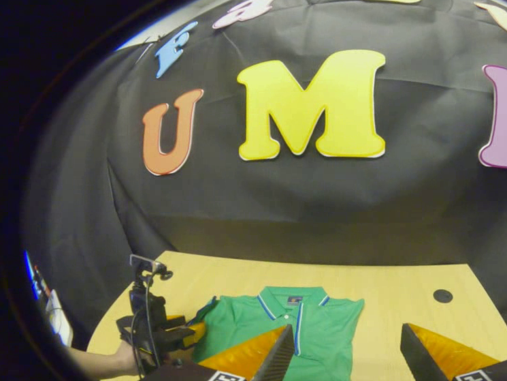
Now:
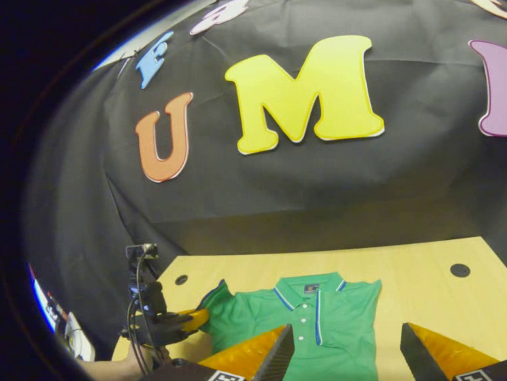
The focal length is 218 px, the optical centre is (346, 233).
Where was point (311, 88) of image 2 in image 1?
[319, 101]
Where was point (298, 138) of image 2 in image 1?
[299, 151]
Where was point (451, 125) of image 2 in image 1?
[451, 152]
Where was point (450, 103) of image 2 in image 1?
[454, 130]
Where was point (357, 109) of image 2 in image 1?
[361, 128]
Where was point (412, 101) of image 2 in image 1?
[416, 126]
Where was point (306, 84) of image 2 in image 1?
[314, 97]
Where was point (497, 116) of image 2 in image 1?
[498, 147]
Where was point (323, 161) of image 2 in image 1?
[321, 177]
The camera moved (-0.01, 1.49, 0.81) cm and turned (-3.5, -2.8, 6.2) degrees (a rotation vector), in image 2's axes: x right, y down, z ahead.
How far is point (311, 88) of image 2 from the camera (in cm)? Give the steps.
In image 1: (319, 101)
Lens distortion: too large to triangulate
Depth ≈ 36.9 cm
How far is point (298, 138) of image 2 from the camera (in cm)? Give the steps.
In image 1: (299, 151)
Lens distortion: too large to triangulate
Depth ≈ 44.2 cm
